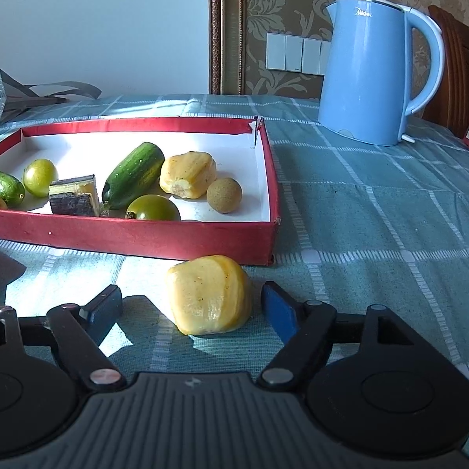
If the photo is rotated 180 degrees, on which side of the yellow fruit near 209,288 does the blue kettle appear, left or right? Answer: Left.
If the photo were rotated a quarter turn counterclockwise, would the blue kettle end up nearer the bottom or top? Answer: Top.
